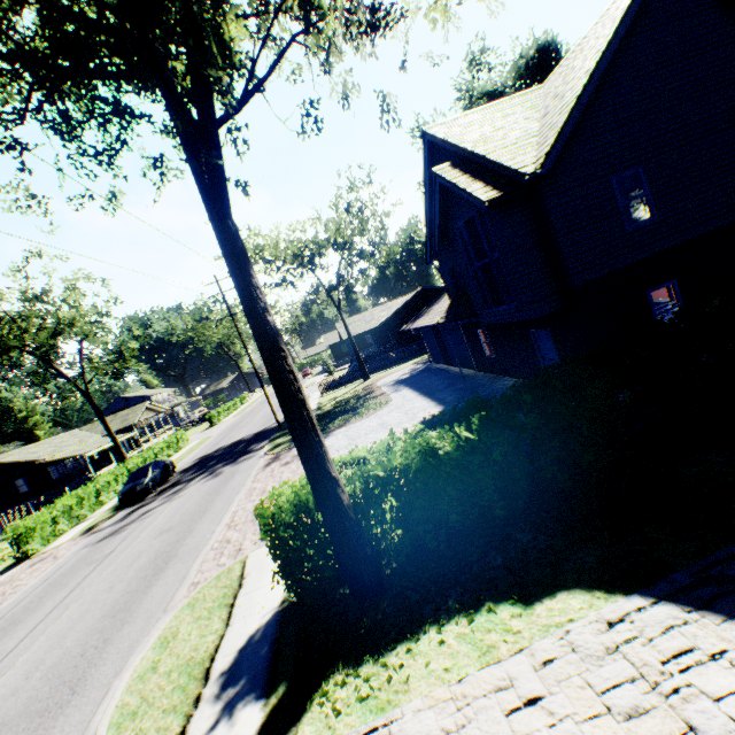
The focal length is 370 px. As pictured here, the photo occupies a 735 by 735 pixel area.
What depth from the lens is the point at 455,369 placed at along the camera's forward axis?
24328 millimetres

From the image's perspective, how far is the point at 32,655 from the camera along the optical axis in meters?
9.54

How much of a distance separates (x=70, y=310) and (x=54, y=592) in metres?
29.5

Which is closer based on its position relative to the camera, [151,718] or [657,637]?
[657,637]

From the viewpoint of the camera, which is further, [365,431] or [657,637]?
[365,431]

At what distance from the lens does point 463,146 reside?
1273 cm

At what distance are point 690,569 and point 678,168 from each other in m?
11.6

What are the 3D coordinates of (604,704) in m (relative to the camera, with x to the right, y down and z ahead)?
(2.53, 3.59, 3.92)

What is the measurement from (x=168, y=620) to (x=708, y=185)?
18871 mm

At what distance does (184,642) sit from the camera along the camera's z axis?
7.49m

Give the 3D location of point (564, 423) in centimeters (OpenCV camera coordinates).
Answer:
(399, 113, 745)

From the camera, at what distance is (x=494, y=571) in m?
6.29

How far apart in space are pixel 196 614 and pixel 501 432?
7832 millimetres

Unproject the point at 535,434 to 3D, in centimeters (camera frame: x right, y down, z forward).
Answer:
(337, 135, 736)

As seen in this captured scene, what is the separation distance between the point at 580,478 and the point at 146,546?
50.3 feet

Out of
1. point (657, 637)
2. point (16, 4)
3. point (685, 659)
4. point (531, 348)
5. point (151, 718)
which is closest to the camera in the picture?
point (685, 659)

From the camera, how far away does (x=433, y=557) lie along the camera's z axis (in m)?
7.21

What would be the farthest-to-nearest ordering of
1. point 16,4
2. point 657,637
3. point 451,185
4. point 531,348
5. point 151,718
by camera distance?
point 531,348, point 451,185, point 16,4, point 151,718, point 657,637

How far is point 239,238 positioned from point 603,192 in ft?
34.3

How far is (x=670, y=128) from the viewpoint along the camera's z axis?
10836 millimetres

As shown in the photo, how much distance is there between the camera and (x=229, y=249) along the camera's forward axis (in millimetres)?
6465

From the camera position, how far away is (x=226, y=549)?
36.3 ft

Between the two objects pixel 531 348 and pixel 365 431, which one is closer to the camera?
pixel 531 348
